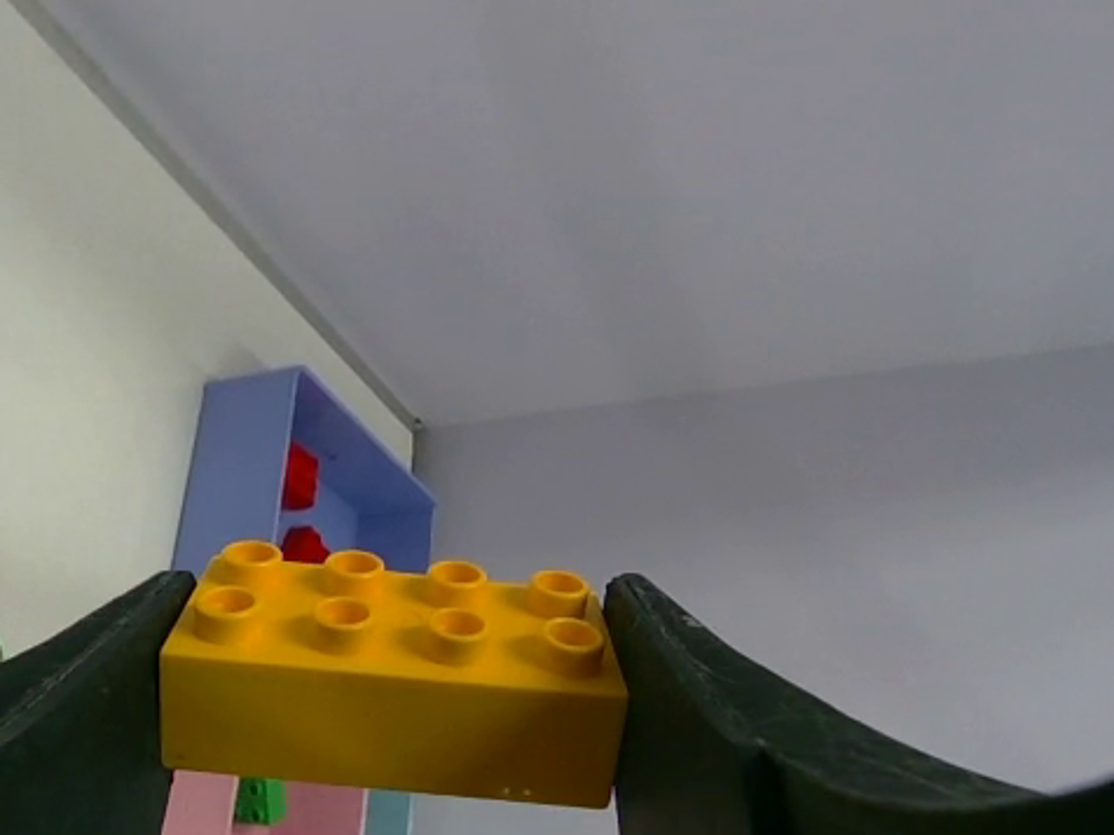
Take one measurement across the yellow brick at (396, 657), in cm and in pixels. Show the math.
Actual size ≈ 3.2 cm
Opposite edges: (384, 786), (404, 574)
Size in pixels = sqrt((404 - 384)^2 + (786 - 574)^2) = 213 px
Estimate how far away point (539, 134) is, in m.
0.590
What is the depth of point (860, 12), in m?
0.494
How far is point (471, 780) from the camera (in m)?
0.124
